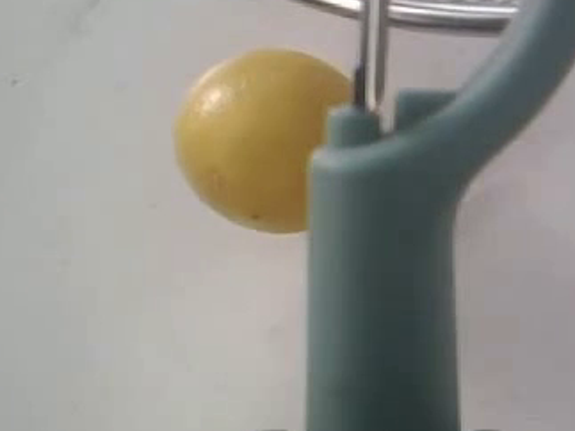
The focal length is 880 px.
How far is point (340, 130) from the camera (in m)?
0.11
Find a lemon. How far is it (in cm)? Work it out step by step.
Position in the image: (253, 118)
Opposite edges: (225, 216), (283, 50)
Span in pixels = sqrt((283 - 225)**2 + (216 - 50)**2) = 176 px
Real span ~ 5.3 cm
Distance = focal length * real span / span in pixels = 880 * 5.3 / 176 = 26.5 cm
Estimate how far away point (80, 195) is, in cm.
35.7
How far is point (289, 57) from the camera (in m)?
0.26
